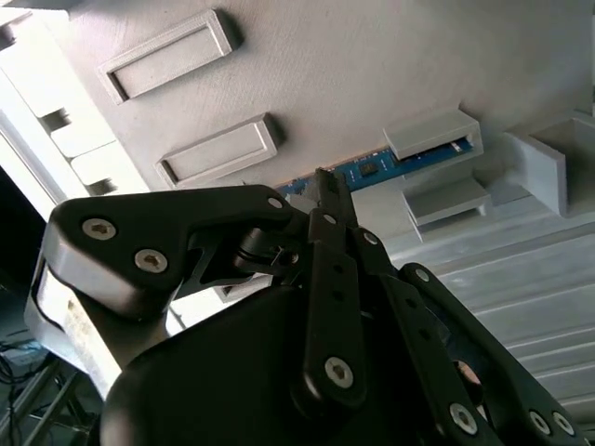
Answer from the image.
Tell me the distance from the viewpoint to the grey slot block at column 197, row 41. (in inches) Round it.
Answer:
6
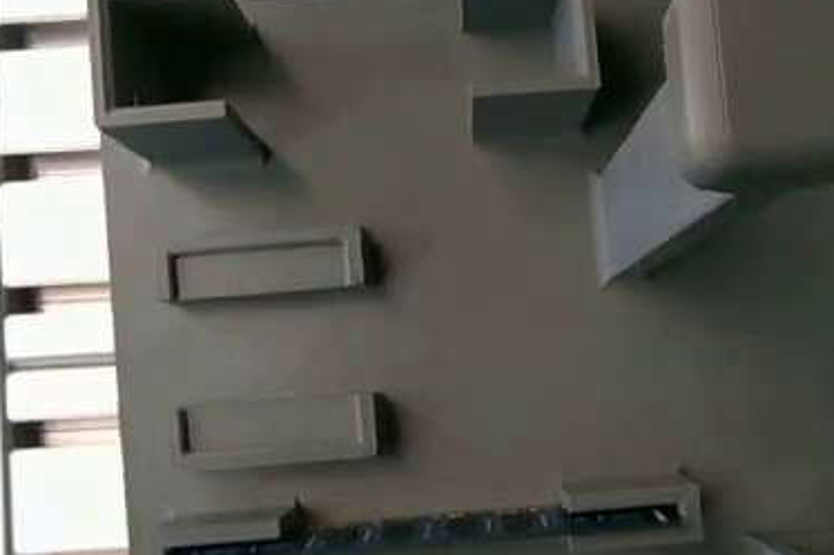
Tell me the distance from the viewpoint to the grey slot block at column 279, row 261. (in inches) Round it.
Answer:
10
